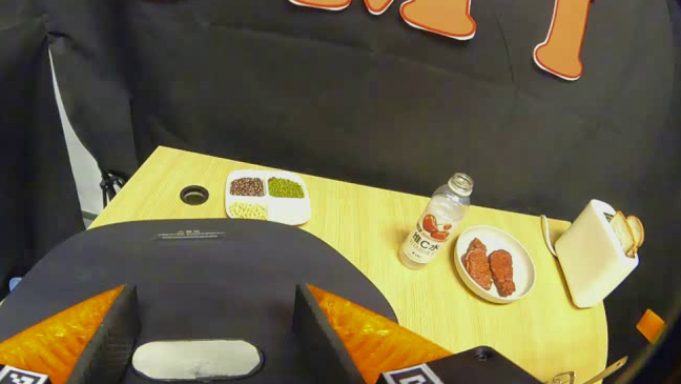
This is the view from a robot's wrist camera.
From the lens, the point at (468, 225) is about 70.5cm away.
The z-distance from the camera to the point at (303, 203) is 62.7cm.
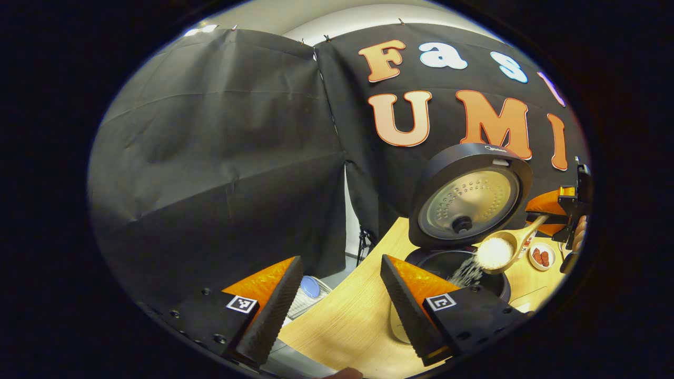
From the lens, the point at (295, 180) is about 74.1cm away.
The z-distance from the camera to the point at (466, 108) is 47.9cm.
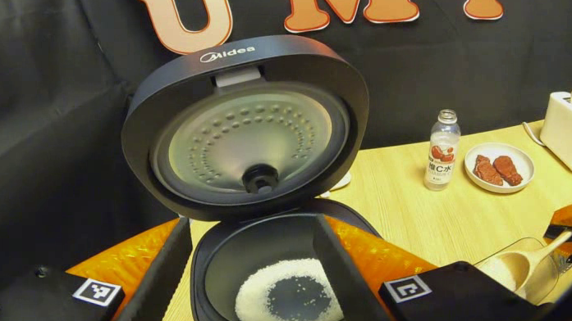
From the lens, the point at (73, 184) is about 60.0cm away.
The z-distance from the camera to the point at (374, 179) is 61.4cm.
